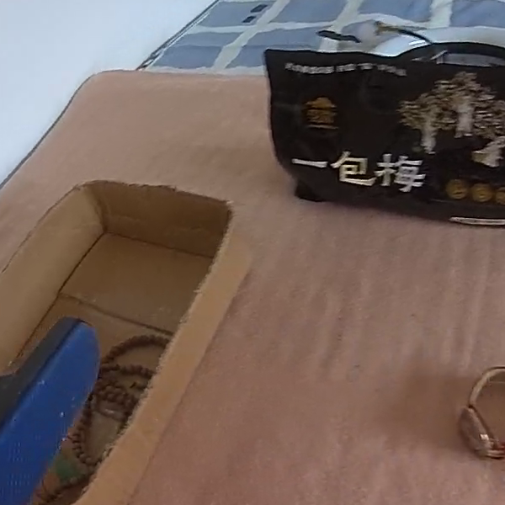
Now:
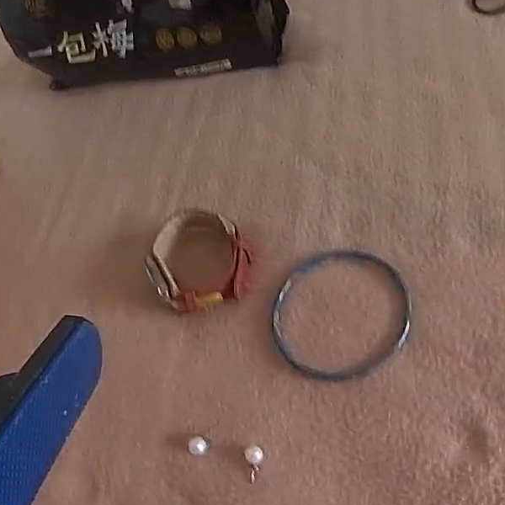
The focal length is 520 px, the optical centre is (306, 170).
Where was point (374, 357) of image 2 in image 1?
out of view
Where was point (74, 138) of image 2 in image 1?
[342, 261]
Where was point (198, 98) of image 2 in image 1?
[475, 248]
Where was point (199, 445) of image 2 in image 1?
out of view
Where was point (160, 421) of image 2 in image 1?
out of view
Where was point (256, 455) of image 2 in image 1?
out of view
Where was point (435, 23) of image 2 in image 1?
out of view
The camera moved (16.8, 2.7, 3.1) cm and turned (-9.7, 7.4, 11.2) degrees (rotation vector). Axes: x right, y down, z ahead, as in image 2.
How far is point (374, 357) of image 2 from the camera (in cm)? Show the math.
In image 1: out of view, so can't triangulate
Estimated depth ≈ 23.8 cm
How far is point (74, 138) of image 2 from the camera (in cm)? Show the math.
In image 1: (342, 261)
Lens distortion: too large to triangulate
Estimated depth ≈ 38.6 cm
